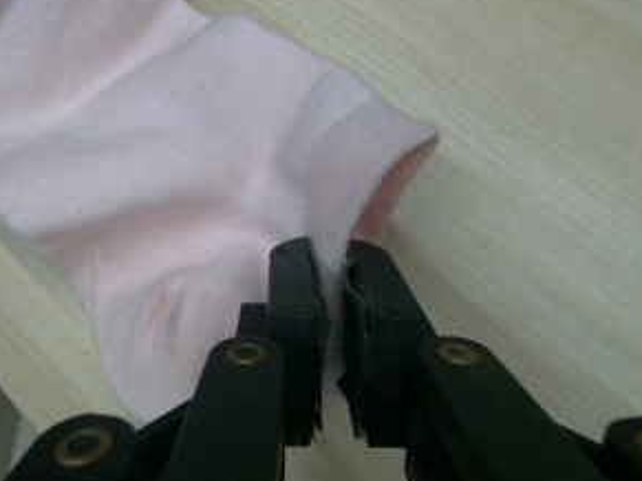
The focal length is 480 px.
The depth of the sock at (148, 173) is 0.123 metres.
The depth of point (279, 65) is 0.127 metres.
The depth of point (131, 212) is 0.124 metres.
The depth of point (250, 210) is 0.118 metres.
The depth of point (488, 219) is 0.129 metres.
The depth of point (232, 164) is 0.122 metres.
